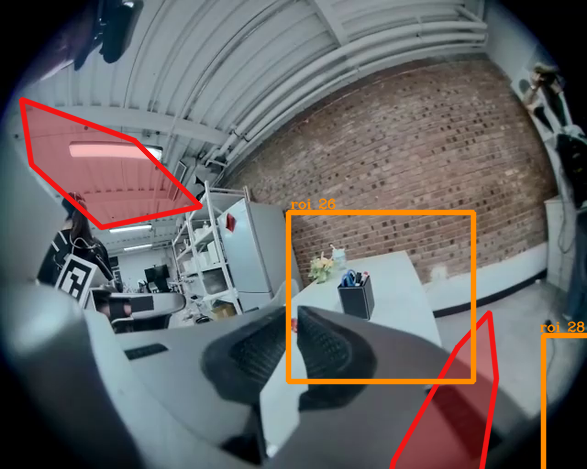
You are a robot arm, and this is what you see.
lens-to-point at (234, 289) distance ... 142 cm
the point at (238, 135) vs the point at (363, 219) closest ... the point at (363, 219)
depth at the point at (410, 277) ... 51 cm
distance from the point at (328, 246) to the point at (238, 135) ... 174 cm
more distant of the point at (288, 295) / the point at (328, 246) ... the point at (328, 246)
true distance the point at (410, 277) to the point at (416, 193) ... 85 cm
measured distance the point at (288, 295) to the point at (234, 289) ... 83 cm
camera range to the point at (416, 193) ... 92 cm
